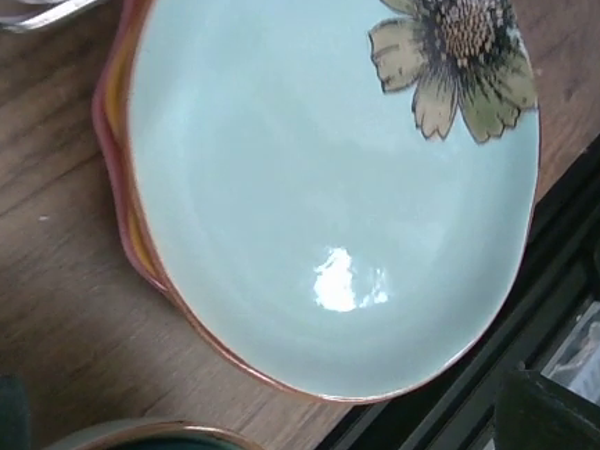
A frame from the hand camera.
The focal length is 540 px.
### From where the camera is, is the spot at pixel (146, 374) the more distant one compared to the scalloped pink-red plate @ (107, 114)?
a. No b. Yes
b. Yes

### Relative to the spot at pixel (428, 168), how far back does the spot at pixel (566, 146) sit?
a. 0.12 m b. 0.03 m c. 0.26 m d. 0.06 m
a. 0.12 m

### Is it the spot at pixel (133, 69) or the spot at pixel (359, 254) that's closer to the camera?
a. the spot at pixel (359, 254) b. the spot at pixel (133, 69)
b. the spot at pixel (133, 69)

### Straight-line distance, the spot at pixel (428, 168) to the spot at pixel (133, 69)?
a. 0.14 m b. 0.29 m
a. 0.14 m

### Find the distance between the spot at pixel (520, 183) and the camera.
a. 0.38 m b. 0.81 m c. 0.55 m d. 0.26 m
d. 0.26 m

### Tell me the distance from the viewpoint to the spot at pixel (396, 305).
a. 0.24 m b. 0.46 m
a. 0.24 m

